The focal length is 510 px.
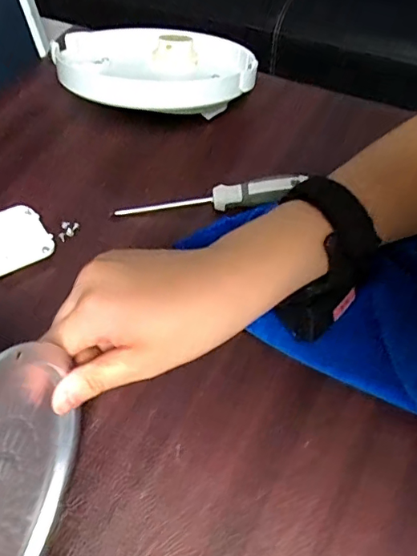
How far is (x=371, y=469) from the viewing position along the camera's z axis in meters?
0.334

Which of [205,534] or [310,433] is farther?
[310,433]

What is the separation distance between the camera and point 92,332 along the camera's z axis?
0.251 m

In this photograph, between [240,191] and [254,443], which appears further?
[240,191]

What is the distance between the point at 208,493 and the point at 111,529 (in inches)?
2.75

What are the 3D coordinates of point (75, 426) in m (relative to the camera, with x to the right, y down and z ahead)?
(-0.085, 0.095, 0.312)

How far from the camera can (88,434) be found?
0.365 metres

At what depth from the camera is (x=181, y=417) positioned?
1.219ft

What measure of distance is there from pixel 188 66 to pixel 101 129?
12.3 centimetres

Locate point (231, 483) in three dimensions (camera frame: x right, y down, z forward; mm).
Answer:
(15, 142, 339)

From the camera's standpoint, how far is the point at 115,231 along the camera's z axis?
0.484m

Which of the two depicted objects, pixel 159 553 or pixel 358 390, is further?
pixel 358 390

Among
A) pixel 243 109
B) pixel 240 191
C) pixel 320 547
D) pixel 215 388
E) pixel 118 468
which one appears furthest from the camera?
pixel 243 109

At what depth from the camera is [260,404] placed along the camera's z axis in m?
0.376

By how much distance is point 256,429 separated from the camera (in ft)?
1.189

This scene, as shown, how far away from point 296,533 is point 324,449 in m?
0.059

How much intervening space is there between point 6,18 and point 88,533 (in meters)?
0.588

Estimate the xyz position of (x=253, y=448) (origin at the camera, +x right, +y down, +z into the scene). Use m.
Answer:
(0.031, 0.122, 0.354)

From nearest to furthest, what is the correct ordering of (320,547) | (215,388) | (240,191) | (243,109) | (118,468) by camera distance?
(320,547), (118,468), (215,388), (240,191), (243,109)

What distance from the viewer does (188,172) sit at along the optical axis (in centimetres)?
62.0

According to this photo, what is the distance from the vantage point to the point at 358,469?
0.335 metres

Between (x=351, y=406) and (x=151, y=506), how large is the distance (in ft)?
0.519

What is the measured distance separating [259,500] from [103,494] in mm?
108
